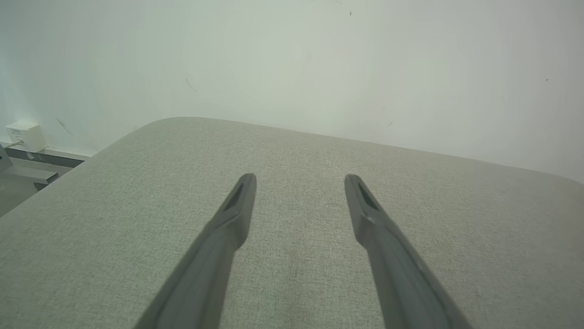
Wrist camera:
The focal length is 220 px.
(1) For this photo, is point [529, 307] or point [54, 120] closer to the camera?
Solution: point [529, 307]
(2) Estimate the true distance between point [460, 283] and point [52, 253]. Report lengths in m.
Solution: approx. 0.381m
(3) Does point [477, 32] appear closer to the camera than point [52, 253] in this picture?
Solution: no
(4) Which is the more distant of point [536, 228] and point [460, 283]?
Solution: point [536, 228]
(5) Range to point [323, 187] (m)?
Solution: approx. 0.295m
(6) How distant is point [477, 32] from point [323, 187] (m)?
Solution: approx. 0.586m
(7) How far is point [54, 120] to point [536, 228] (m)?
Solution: approx. 1.188m
